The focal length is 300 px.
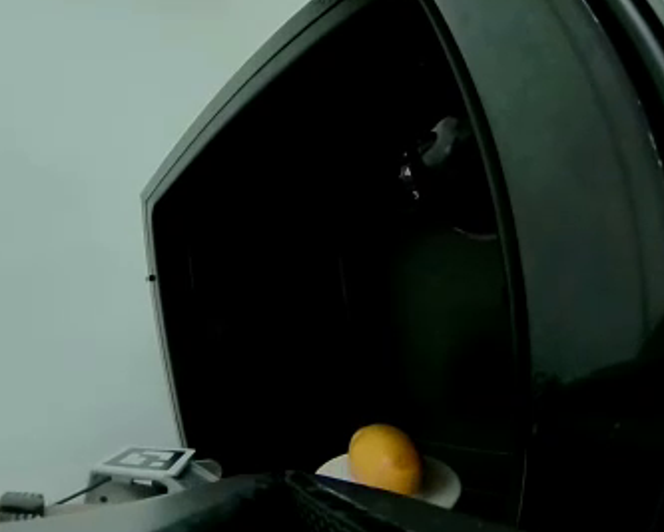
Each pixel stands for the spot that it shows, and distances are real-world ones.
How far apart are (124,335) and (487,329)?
0.600 metres

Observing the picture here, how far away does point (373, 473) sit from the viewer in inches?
9.68

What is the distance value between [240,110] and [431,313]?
1.065ft

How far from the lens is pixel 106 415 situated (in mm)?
414

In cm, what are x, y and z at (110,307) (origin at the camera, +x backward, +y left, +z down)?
(-47.2, 41.3, 6.3)

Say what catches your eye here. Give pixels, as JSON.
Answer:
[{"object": "plate", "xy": [429, 477]}]

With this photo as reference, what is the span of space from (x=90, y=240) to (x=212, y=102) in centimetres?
44.8

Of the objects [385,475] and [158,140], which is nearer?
[385,475]

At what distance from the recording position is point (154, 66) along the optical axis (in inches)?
25.25

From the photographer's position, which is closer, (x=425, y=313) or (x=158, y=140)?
(x=425, y=313)

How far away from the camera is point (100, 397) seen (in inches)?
16.38

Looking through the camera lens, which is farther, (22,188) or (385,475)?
(22,188)

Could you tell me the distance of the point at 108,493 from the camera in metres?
0.133

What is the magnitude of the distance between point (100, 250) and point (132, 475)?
491 mm

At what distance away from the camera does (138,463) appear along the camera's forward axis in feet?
0.510

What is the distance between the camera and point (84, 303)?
0.438m

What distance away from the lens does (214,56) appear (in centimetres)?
78.9

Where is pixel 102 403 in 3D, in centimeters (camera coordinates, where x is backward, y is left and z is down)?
(-41.5, 41.9, 23.7)
